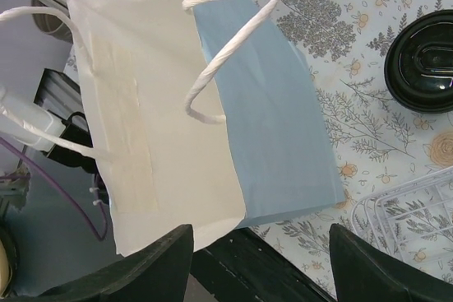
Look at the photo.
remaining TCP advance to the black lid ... 18.5 centimetres
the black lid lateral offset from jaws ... right 15.5 centimetres
